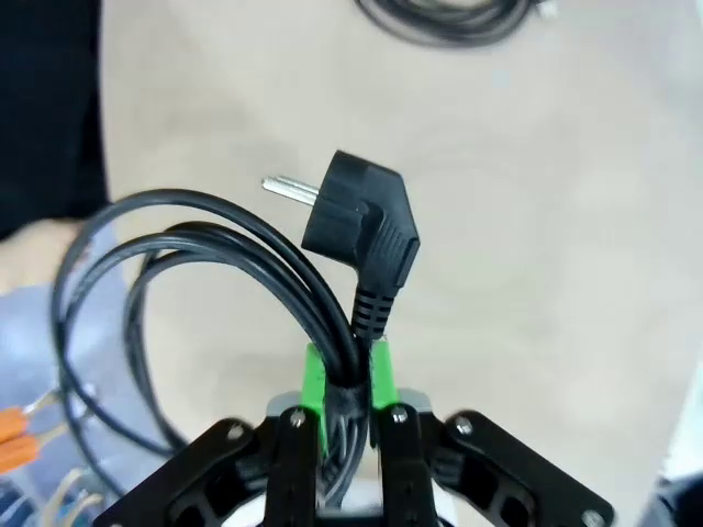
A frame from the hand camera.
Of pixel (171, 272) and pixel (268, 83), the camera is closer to pixel (268, 83).
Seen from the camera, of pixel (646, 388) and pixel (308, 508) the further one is pixel (646, 388).
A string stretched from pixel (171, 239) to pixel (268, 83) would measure 21 centimetres.
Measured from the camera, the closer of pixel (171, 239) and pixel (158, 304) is pixel (171, 239).
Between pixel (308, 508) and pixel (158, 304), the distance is 35 centimetres.
